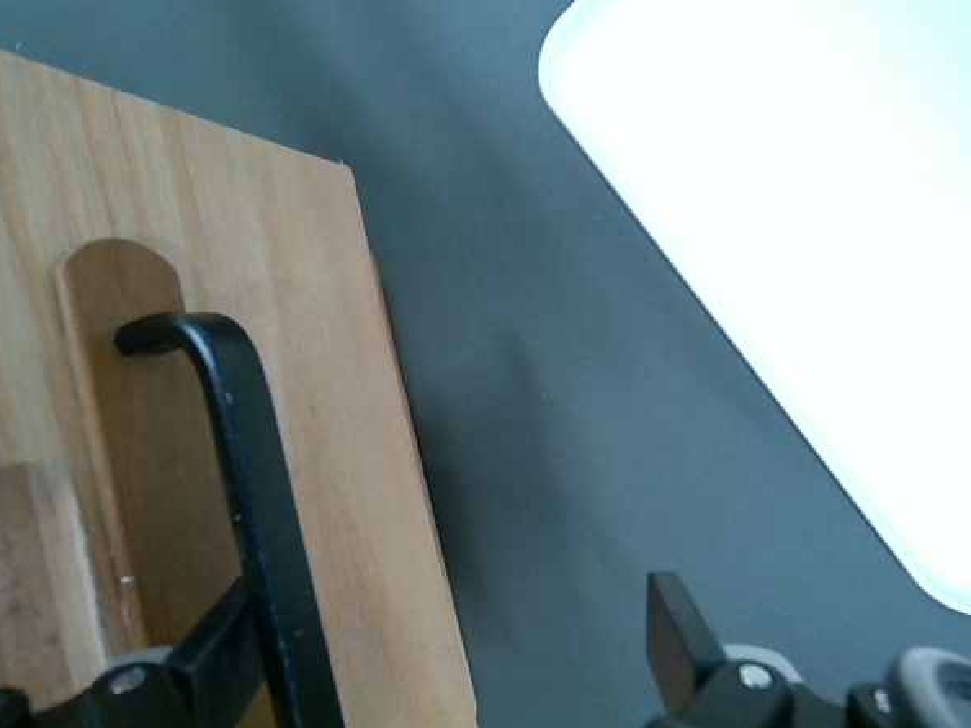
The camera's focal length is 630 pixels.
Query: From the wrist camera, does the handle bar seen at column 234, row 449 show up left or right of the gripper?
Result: Left.
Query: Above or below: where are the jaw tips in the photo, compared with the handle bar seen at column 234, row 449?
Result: Below.
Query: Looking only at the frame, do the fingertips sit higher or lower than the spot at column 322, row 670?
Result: Higher.
